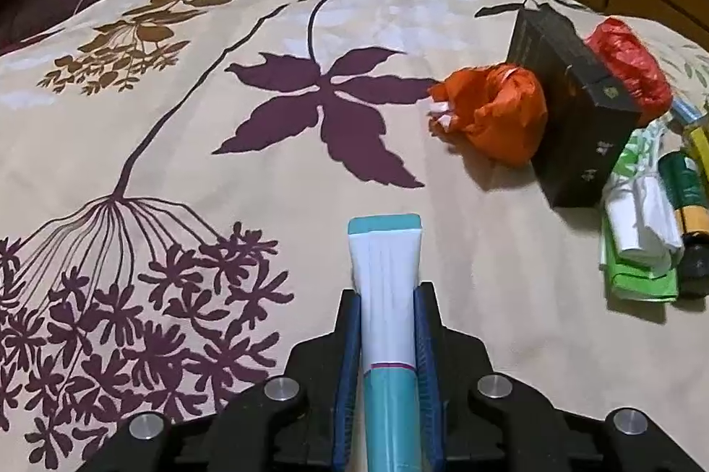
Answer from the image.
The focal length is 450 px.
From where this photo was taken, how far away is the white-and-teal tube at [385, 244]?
Its depth is about 5.3in.
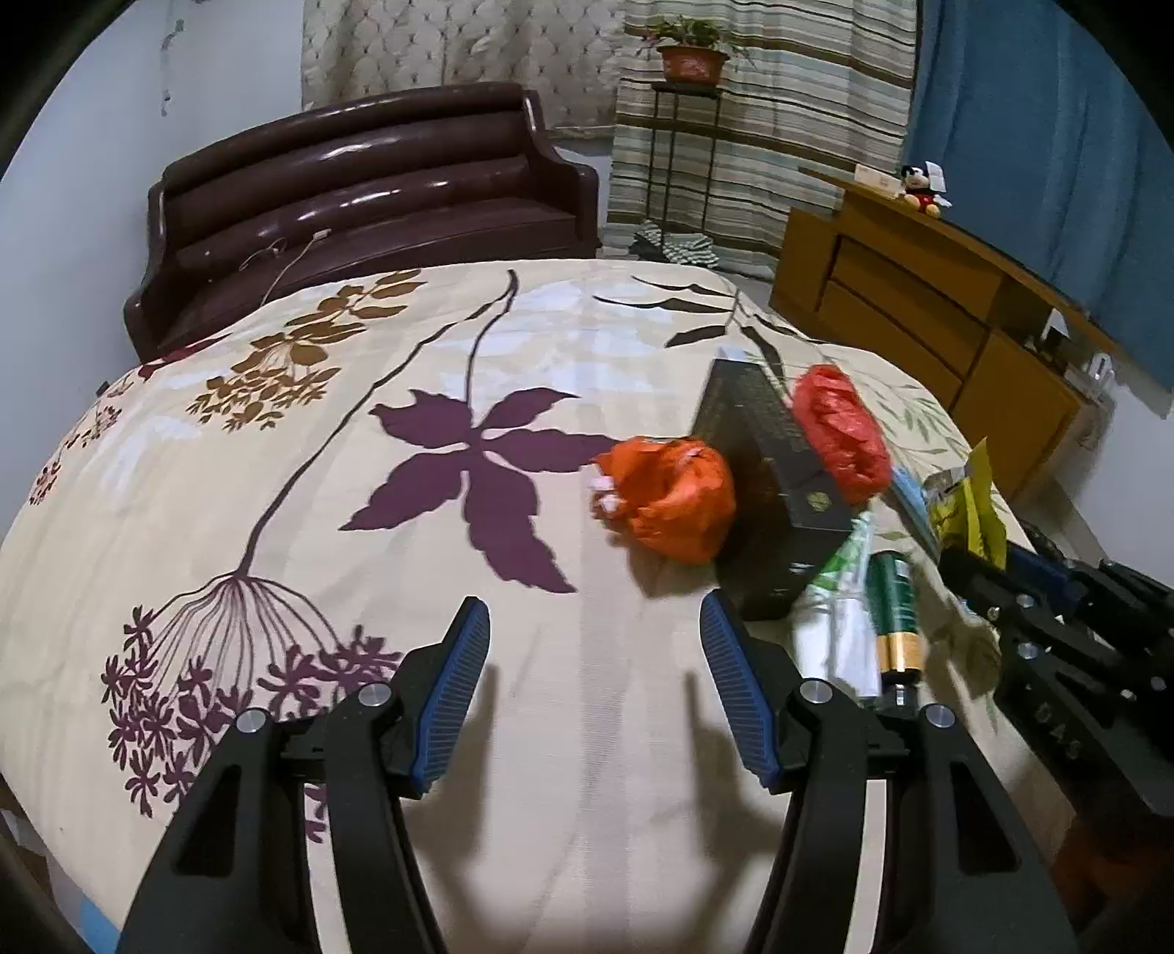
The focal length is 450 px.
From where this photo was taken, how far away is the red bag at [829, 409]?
Its depth is about 7.1in.
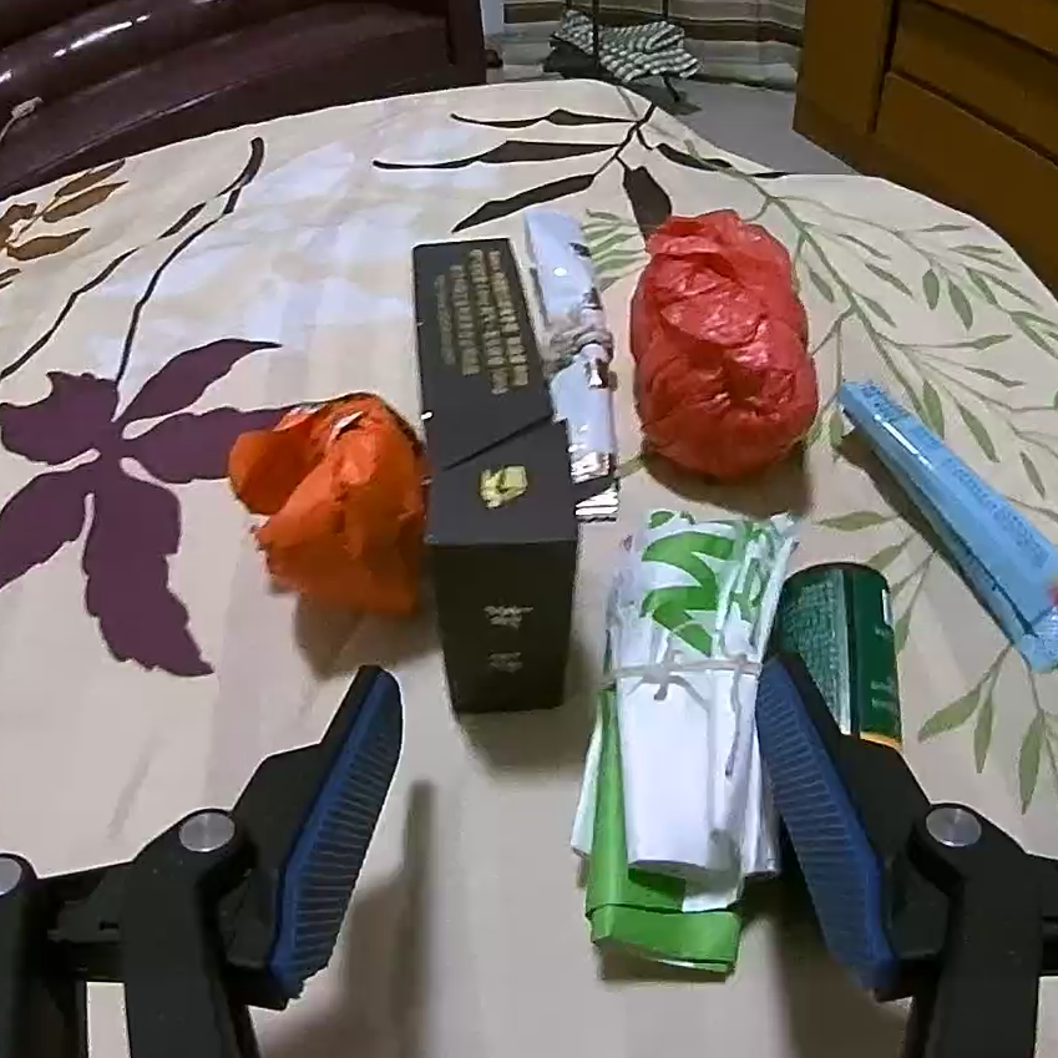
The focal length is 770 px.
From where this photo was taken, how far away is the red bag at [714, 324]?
Its depth is about 6.6in.
